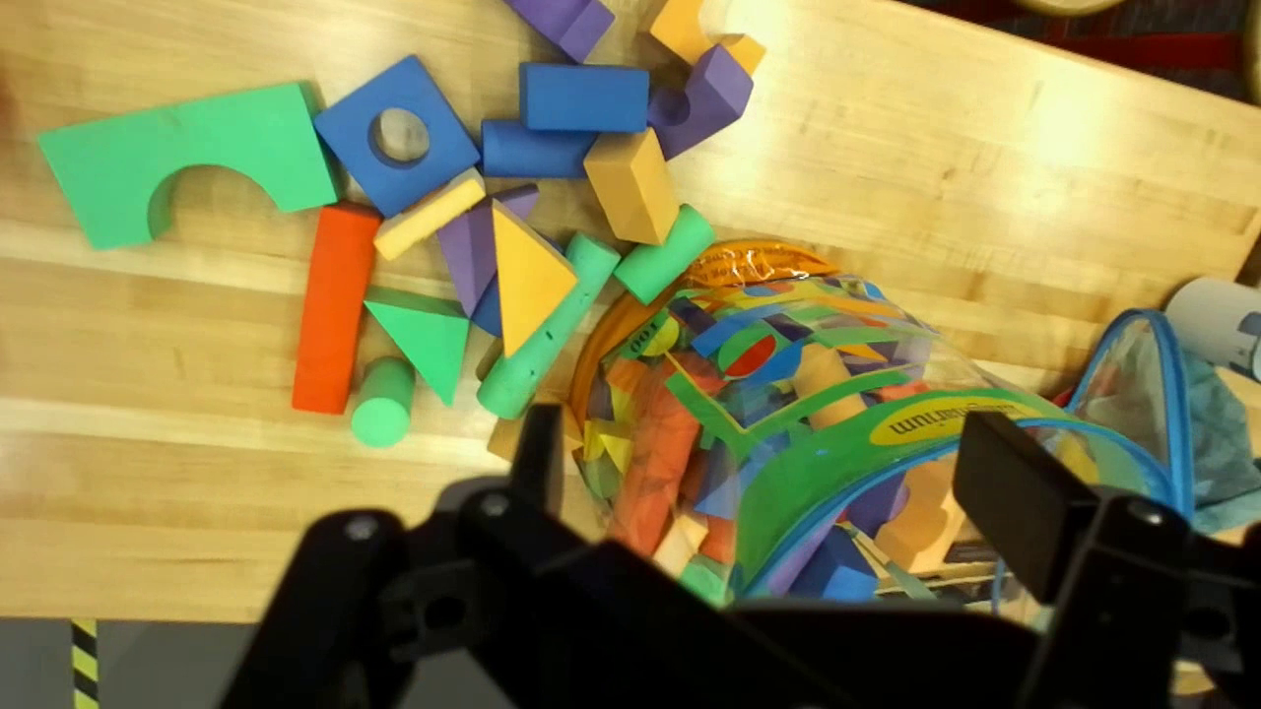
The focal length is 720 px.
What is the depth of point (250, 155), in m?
0.446
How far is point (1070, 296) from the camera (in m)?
0.675
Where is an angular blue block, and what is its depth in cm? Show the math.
Pixel: (396, 183)
Opposite edges: (349, 170), (449, 104)
Apparent size = √((449 - 349)² + (170 - 104)²) = 120 px
Real size ≈ 7.6 cm
Distance = focal length · real size / apparent size = 720 · 7.6 / 120 = 45.6 cm
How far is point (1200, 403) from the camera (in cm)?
68.2
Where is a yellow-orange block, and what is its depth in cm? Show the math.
Pixel: (628, 173)
Opposite edges: (599, 200), (670, 176)
Apparent size = √((670 - 599)² + (200 - 176)²) = 75 px
Real size ≈ 5.1 cm
Distance = focal length · real size / apparent size = 720 · 5.1 / 75 = 49.0 cm
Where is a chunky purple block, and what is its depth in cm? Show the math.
Pixel: (694, 111)
Opposite edges: (657, 135), (743, 69)
Apparent size = √((743 - 657)² + (135 - 69)²) = 108 px
Real size ≈ 6.9 cm
Distance = focal length · real size / apparent size = 720 · 6.9 / 108 = 46.0 cm
